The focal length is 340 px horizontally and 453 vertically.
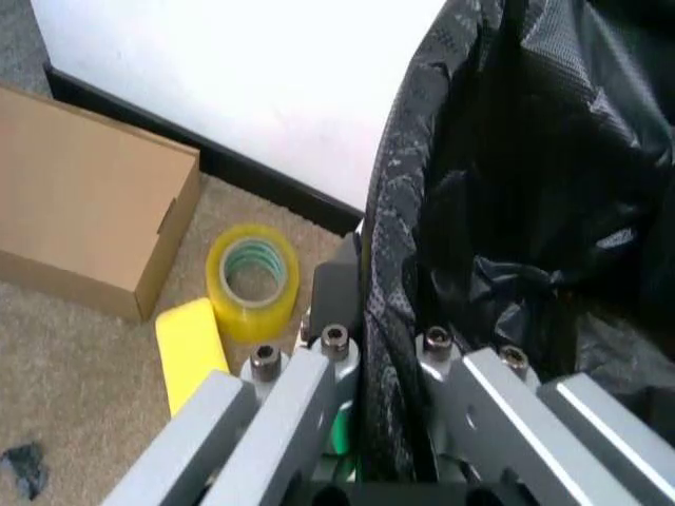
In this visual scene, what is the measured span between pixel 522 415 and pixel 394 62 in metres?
0.382

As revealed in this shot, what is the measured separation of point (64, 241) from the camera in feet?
1.256

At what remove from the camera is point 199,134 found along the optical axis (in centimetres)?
52.4

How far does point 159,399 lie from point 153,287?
0.341ft

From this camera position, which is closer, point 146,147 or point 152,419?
point 152,419

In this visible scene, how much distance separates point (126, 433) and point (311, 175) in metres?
0.338

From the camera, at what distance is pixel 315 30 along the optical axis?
15.45 inches

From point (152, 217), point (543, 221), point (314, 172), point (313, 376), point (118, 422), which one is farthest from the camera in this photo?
point (314, 172)

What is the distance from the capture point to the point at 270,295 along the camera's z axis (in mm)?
478

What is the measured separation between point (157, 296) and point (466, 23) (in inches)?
17.23

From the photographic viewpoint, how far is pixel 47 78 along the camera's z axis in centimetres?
53.6

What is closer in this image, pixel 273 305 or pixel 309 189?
pixel 273 305

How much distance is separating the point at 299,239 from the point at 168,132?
0.240 m

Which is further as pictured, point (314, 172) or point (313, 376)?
point (314, 172)

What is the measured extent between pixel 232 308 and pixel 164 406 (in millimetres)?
111

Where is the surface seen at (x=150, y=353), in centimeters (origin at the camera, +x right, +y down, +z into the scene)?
(-22.0, 8.7, 40.5)

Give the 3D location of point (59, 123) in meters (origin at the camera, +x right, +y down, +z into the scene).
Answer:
(-0.371, -0.135, 0.455)

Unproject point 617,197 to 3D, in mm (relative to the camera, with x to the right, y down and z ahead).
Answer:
(129, -20, 153)

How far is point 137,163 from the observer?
0.458m

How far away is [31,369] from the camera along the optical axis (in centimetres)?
36.6

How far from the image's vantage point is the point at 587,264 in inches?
6.75

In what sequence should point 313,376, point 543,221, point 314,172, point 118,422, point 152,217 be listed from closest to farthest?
point 313,376
point 543,221
point 118,422
point 152,217
point 314,172

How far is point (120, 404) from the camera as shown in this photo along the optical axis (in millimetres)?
373
